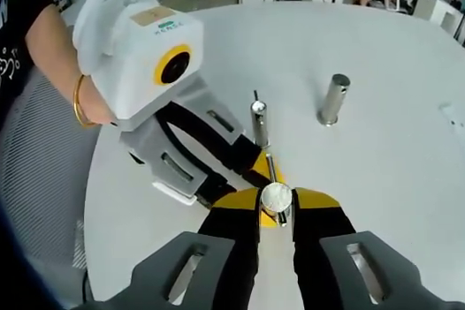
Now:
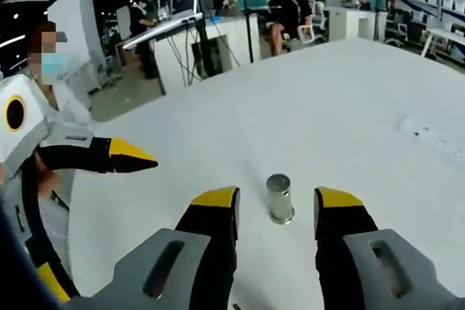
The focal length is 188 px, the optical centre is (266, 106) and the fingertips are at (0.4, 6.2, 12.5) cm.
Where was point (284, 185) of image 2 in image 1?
[344, 82]
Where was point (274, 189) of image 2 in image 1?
[337, 82]
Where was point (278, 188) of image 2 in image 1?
[340, 82]
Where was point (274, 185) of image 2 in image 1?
[338, 79]
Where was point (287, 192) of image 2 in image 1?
[344, 90]
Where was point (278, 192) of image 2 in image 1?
[339, 86]
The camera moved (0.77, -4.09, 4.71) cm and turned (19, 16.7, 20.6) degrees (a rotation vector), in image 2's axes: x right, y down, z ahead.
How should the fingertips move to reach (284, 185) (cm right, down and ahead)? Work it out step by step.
Same point in image 1: (344, 82)
Lens distortion: too large to triangulate
Depth ≈ 13.7 cm
Right of the camera ≈ 1.4 cm
Down from the camera ≈ 6.2 cm
From the fingertips = (right, down, depth) − fingertips = (1.4, 6.2, 13.7) − (0.4, 6.2, 12.5) = (1.0, 0.0, 1.2) cm
Would closing now pinch that exact spot? maybe
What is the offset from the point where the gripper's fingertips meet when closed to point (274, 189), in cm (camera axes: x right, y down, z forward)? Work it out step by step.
Same point in image 1: (337, 82)
Lens distortion: too large to triangulate
Depth ≈ 13.5 cm
Right of the camera ≈ 0.6 cm
Down from the camera ≈ 6.4 cm
From the fingertips = (right, down, depth) − fingertips = (0.6, 6.4, 13.5) − (0.4, 6.2, 12.5) = (0.2, 0.2, 1.0) cm
Would closing now pinch that exact spot? maybe
